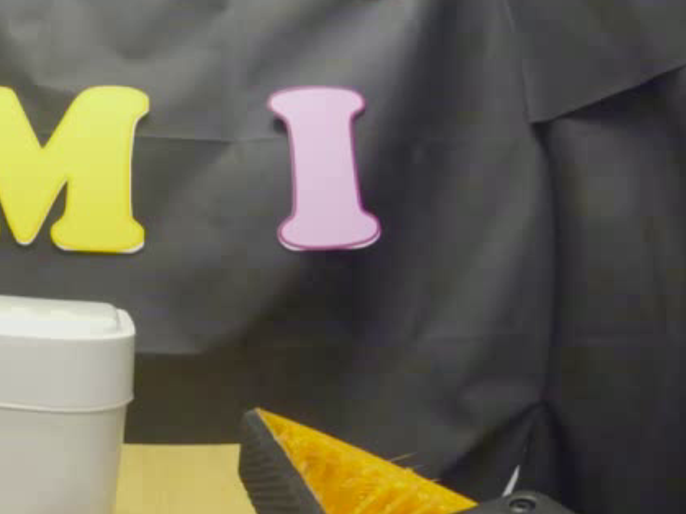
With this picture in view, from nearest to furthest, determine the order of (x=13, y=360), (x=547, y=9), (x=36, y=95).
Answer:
(x=13, y=360) → (x=36, y=95) → (x=547, y=9)

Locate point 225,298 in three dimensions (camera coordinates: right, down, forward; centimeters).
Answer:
(-17.8, 7.3, 78.7)

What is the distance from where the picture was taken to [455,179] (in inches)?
35.40

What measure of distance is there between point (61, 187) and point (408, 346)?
642 millimetres

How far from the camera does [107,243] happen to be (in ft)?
2.42

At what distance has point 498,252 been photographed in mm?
908

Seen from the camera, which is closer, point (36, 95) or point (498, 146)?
point (36, 95)

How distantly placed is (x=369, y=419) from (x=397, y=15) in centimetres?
79.9

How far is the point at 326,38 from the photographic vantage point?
2.836 ft

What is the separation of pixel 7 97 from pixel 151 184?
12.06 inches

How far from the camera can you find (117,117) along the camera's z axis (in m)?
0.75

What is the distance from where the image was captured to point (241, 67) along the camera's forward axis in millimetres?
830

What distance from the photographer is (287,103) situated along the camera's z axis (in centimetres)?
83.0

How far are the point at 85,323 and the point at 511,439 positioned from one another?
0.89 metres

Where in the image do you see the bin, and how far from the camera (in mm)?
(41, 483), 233 mm

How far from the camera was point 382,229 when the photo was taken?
0.86 m

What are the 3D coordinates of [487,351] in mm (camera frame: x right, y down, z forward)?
(270, 188, 900)
